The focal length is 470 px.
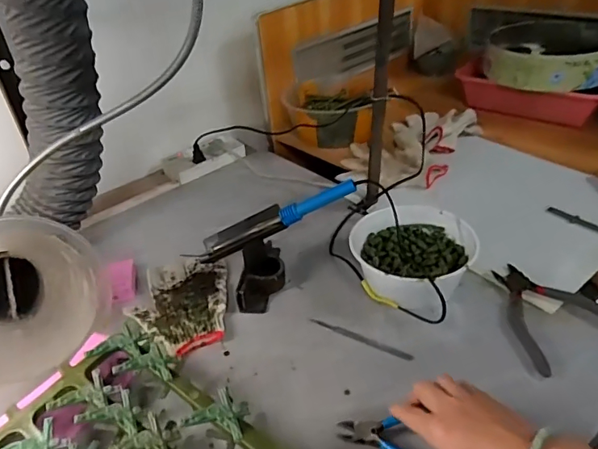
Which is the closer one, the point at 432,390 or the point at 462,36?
the point at 432,390

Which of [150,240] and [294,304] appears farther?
[150,240]

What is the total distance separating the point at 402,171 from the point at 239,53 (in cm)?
44.2

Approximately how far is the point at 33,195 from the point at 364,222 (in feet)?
1.717

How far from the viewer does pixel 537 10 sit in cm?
117.8

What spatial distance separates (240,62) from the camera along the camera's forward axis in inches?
40.96

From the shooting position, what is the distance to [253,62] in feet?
3.426

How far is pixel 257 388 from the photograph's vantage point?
572 mm

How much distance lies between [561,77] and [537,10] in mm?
300

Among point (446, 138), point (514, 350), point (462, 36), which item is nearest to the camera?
point (514, 350)

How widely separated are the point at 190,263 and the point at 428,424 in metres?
0.457

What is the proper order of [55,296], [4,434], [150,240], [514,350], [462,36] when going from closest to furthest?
[4,434] < [514,350] < [55,296] < [150,240] < [462,36]

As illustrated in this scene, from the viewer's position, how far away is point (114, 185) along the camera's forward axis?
3.370 feet

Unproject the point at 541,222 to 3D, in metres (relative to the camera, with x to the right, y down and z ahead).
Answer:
(0.401, -0.003, 0.811)

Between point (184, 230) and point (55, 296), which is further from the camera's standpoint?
point (184, 230)

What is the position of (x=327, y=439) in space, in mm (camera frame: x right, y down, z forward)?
(30, 230, 508)

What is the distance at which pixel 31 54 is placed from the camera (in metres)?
0.598

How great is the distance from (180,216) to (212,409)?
21.15 inches

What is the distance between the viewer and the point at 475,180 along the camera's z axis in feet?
2.970

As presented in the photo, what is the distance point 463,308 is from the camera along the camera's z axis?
2.142ft

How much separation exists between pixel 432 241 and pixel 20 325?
0.617 m

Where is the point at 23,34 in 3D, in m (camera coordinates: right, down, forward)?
(-0.354, -0.245, 0.583)

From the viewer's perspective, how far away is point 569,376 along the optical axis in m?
0.549
